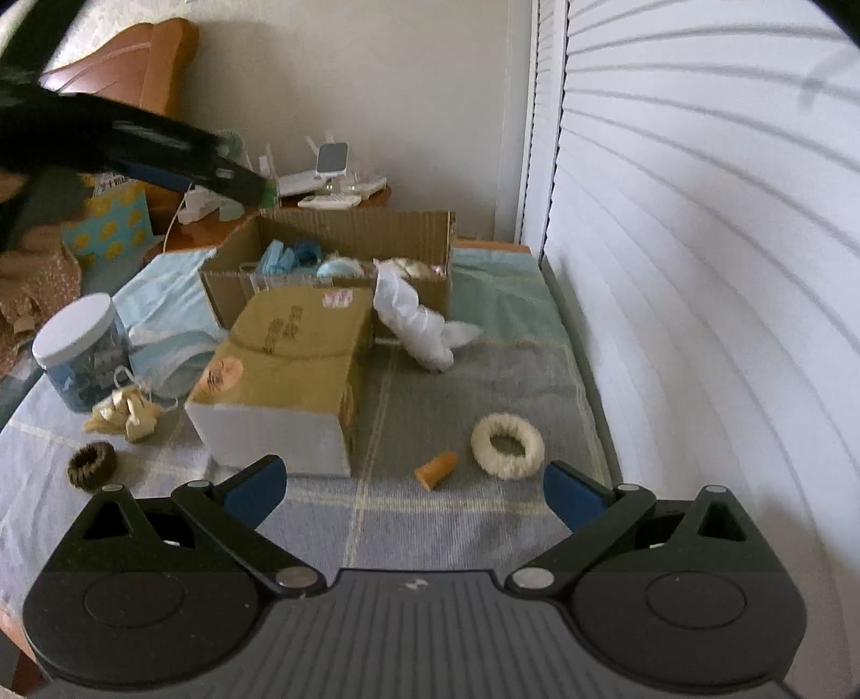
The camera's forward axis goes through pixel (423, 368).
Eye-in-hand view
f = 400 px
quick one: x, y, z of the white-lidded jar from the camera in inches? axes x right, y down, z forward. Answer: [-11.1, -0.7, 9.7]
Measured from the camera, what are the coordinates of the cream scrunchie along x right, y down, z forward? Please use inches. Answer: [2.1, 2.2, 8.8]
